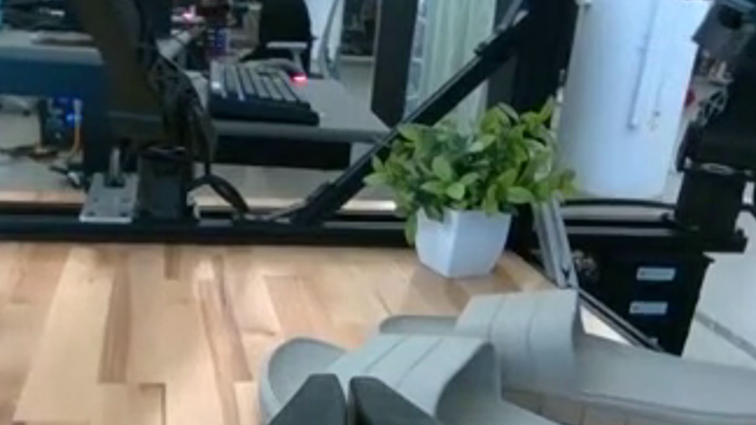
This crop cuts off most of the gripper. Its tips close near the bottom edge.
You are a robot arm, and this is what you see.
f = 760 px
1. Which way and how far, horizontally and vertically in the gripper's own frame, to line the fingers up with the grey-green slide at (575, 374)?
right: 17.2cm, down: 16.0cm
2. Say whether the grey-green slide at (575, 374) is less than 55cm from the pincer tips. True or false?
true
